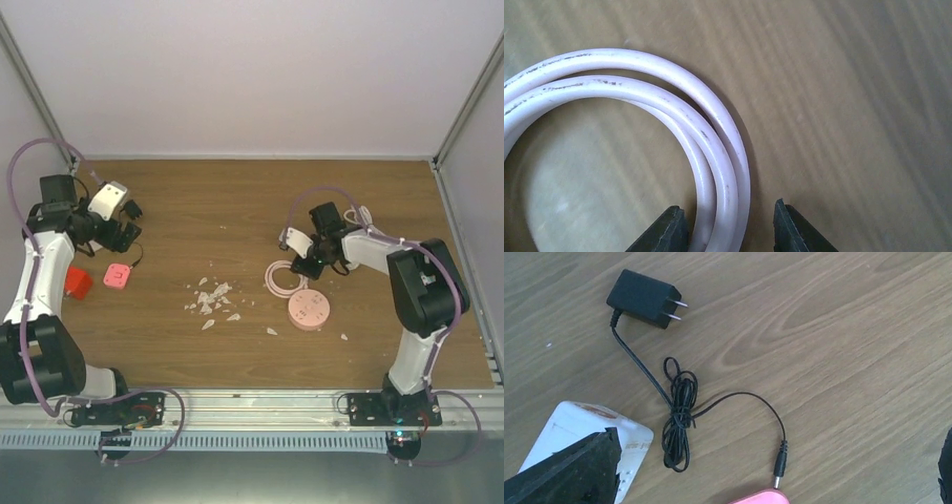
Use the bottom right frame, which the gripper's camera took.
Operator check: the white block at (x=627, y=441) left or right of TCP?
Answer:
The answer is left.
Operator check: the black adapter plug at (x=643, y=300) left or right of TCP?
Answer:
The answer is left.
i need the depth for the black adapter plug at (x=643, y=300)
Answer:
The camera is 283 mm from the black adapter plug at (x=643, y=300).
How much further along its pointing direction must the tool tip go to reach the level of the white block at (x=627, y=441)?
Answer:
104 mm from the fingertips.
